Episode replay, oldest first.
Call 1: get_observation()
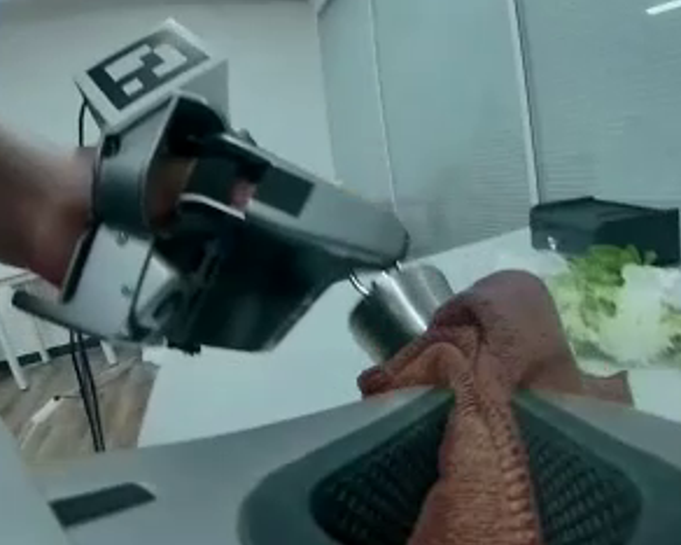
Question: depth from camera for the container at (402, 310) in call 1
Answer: about 0.155 metres

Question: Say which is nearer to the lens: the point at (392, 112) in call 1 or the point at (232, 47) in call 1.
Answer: the point at (392, 112) in call 1

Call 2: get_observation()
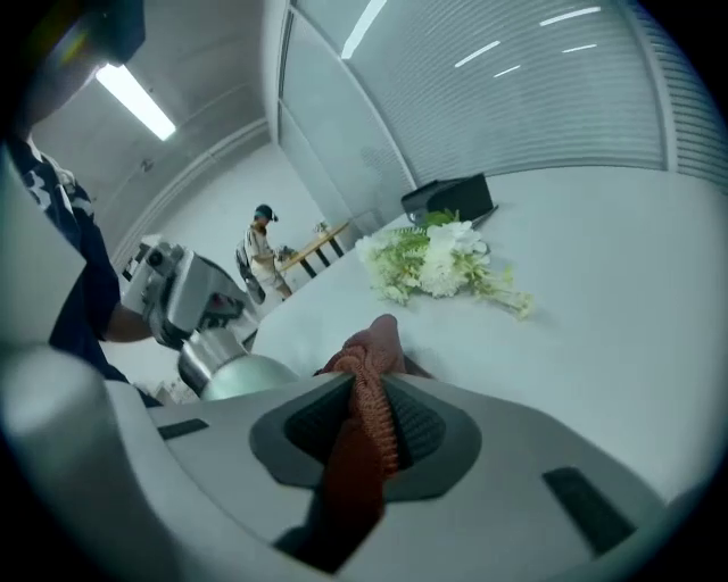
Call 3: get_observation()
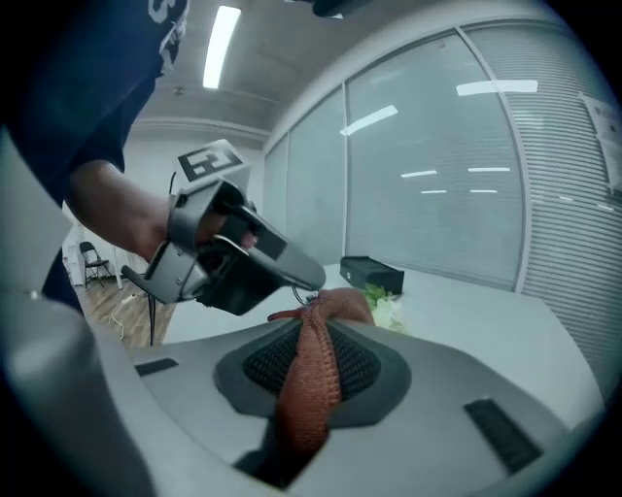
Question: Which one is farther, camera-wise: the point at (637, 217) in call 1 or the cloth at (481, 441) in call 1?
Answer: the point at (637, 217) in call 1

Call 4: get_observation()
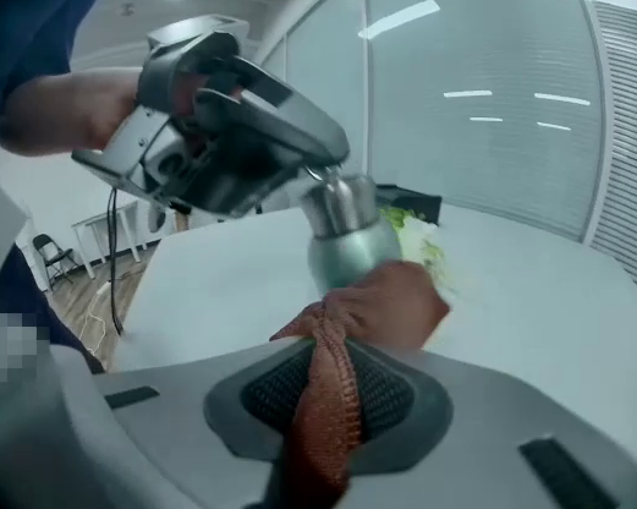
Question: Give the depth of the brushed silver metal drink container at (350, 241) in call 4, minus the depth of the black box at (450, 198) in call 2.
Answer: -0.167 metres

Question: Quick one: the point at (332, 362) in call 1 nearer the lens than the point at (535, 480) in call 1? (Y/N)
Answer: N

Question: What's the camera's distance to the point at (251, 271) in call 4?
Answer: about 0.281 metres

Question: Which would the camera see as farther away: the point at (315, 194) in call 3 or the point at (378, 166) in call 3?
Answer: the point at (315, 194) in call 3

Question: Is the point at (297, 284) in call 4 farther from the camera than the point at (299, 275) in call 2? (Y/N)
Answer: N

